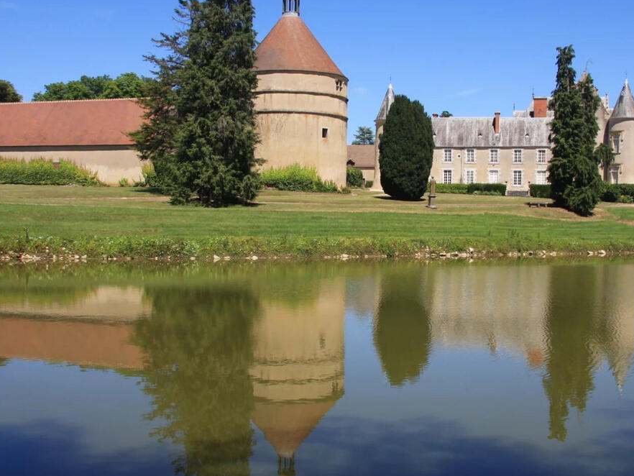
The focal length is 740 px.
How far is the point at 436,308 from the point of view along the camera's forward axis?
47.1 ft

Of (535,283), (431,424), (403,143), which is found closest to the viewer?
(431,424)

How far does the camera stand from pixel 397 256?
25.2 meters

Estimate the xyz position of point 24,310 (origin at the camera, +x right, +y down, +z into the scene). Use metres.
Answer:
(-5.24, 1.31, 13.67)

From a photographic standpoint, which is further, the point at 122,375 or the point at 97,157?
the point at 97,157

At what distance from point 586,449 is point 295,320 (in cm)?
705

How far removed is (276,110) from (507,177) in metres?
28.5

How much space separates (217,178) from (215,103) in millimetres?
3297

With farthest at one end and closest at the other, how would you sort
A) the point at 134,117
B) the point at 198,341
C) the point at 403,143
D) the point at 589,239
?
the point at 134,117 > the point at 403,143 > the point at 589,239 > the point at 198,341

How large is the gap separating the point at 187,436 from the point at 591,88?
3382 centimetres

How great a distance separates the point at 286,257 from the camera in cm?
2385

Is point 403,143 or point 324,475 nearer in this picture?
point 324,475

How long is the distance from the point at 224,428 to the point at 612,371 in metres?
5.21

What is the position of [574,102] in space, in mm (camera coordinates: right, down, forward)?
(12393, -6519, 35026)

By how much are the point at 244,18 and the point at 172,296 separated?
20905mm

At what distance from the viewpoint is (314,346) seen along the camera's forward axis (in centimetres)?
1094

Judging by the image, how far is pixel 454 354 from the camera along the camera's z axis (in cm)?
1041

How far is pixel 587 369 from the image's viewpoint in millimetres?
9527

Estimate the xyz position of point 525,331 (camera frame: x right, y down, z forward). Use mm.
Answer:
(3432, 1536, 12096)

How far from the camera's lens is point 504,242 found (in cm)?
2725

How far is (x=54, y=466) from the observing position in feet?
20.6

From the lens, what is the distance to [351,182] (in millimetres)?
55984

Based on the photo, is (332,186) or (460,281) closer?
(460,281)
